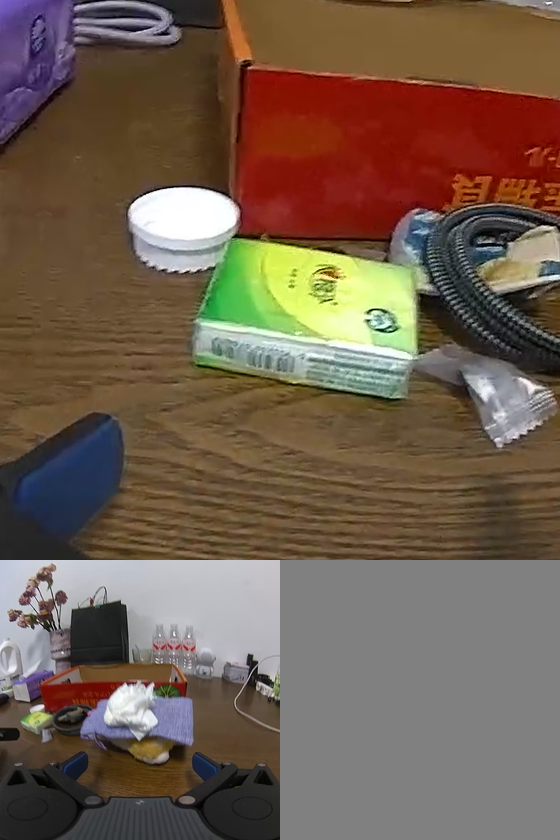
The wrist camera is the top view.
Can you measure the green tissue pack near (305,318) to the white cap near (183,229)? Reply in plain English.
Looks like 7.0 cm.
The green tissue pack near (305,318) less wide than 12 cm? Yes or no?
Yes.
Which is at a greater distance from the camera, the green tissue pack near (305,318) or the white cap near (183,229)? Reply in plain English.
The white cap is the farther one.
